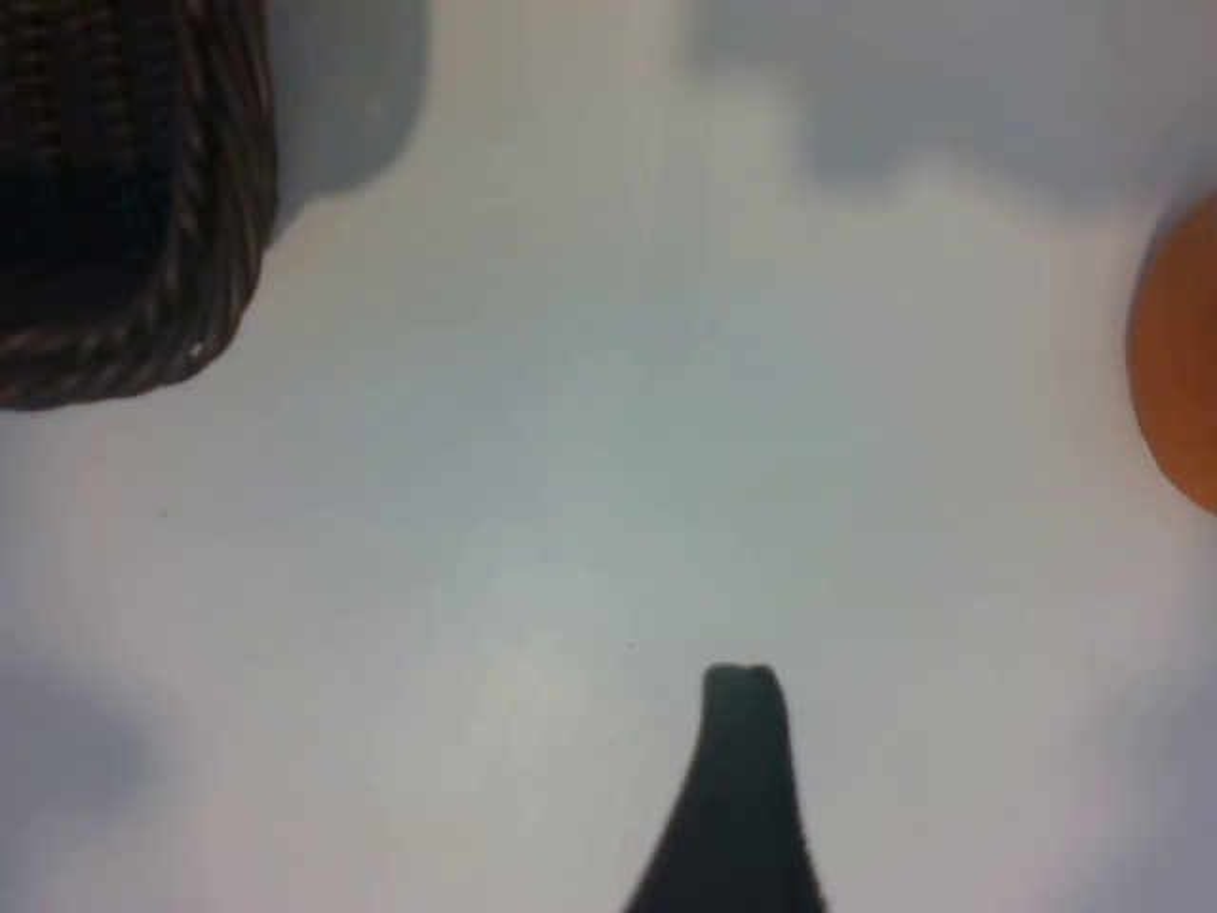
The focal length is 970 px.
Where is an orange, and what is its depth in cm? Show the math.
Position in the image: (1181, 362)
Edge pixels: (1171, 206), (1171, 482)
Size in the image = 482 − 206 = 276 px
Physical size ≈ 6.2 cm
Distance from the camera = focal length × physical size / size in the image = 970 × 6.2 / 276 = 21.8 cm
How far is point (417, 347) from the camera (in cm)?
23.1
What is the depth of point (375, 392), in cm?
23.2
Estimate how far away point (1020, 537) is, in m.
0.226
